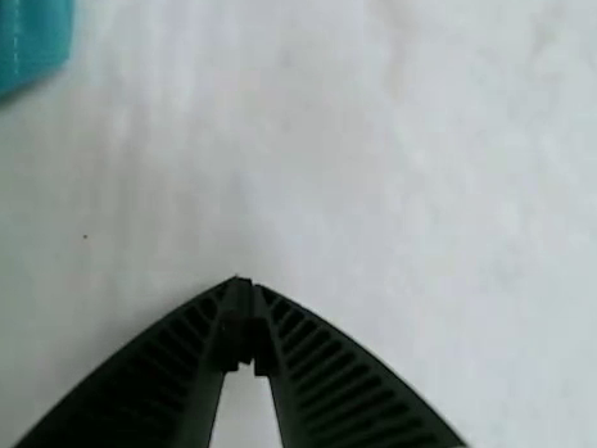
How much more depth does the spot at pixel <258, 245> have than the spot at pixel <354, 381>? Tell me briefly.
Close to 3.2 centimeters.
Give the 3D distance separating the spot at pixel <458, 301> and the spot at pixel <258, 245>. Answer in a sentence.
The distance is about 4.6 centimeters.
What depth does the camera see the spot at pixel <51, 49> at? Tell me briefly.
Somewhere near 12.1 centimeters.
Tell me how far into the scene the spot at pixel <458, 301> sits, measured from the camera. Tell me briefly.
12.9 centimeters, roughly.
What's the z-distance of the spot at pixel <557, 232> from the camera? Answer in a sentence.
The depth is 12.6 centimeters.
